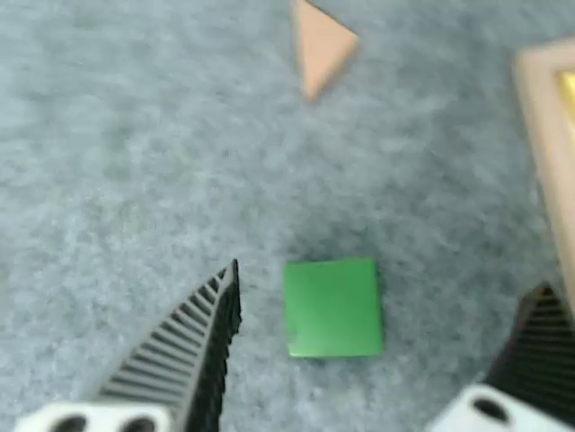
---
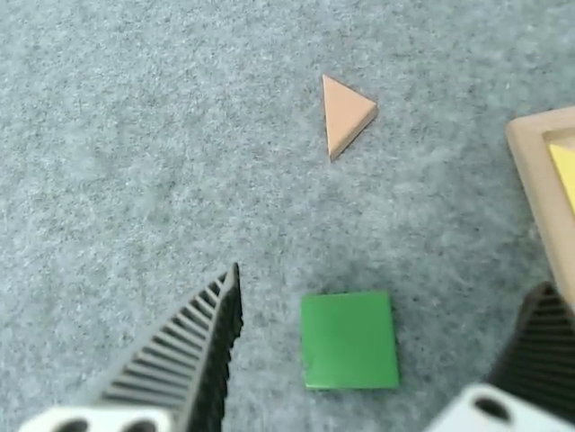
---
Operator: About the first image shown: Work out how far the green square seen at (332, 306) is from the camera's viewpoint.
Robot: Approximately 15.1 centimeters.
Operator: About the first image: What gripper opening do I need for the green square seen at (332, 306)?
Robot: I'd put it at 3.6 centimeters.
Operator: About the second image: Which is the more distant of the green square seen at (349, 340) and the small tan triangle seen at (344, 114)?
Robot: The small tan triangle is the farther one.
